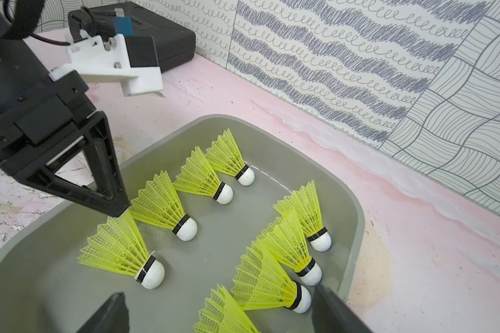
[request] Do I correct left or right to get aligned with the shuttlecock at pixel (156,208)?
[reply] left
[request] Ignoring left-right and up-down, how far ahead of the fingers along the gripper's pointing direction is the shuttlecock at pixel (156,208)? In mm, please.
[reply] 166 millimeters
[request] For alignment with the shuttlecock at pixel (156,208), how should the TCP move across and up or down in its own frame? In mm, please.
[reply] left 72 millimeters; down 80 millimeters
